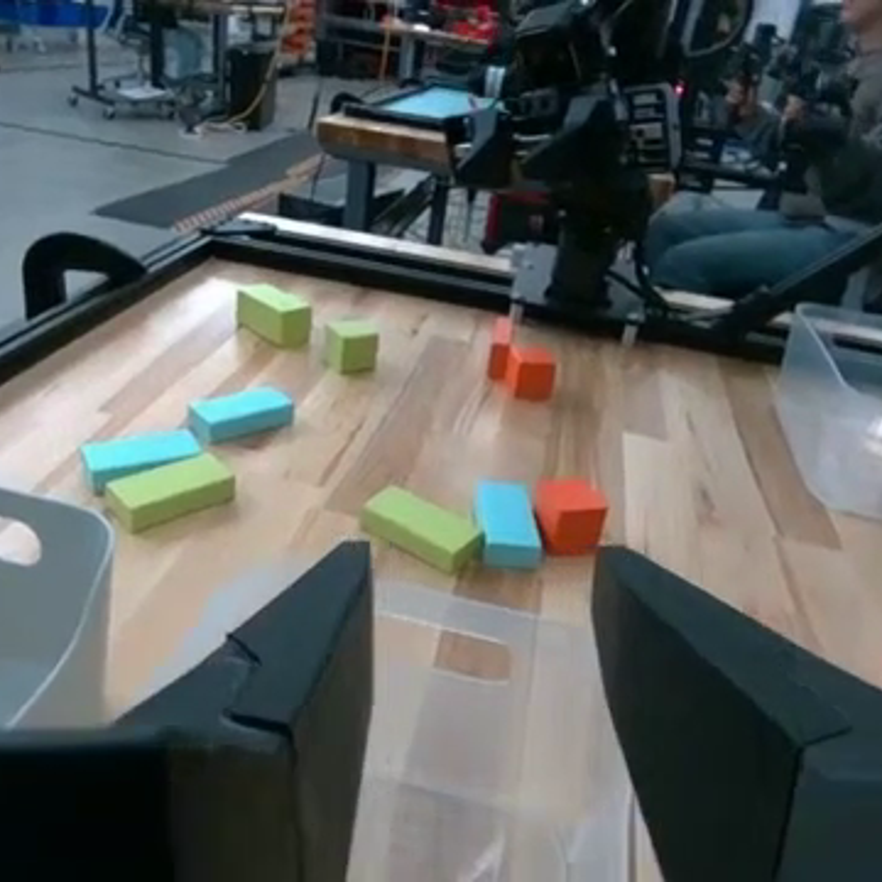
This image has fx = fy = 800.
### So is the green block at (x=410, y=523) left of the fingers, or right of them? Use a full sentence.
The green block at (x=410, y=523) lies to the gripper's left.

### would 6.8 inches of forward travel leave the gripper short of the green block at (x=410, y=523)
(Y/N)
Y

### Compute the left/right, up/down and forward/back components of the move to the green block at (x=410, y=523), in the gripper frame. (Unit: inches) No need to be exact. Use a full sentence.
Using the gripper's own axes, the move from the fingertips to the green block at (x=410, y=523) is 1 inch to the left, 5 inches down and 11 inches forward.

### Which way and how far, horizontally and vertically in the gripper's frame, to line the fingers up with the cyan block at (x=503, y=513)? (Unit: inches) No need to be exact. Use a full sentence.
To center the cyan block at (x=503, y=513) on the tool axis, the gripper moves 1 inch right and 5 inches down.

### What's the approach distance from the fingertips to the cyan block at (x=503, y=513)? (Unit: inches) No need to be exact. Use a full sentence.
Only counting the approach direction, the cyan block at (x=503, y=513) is forward of the fingertip plane by 12 inches.

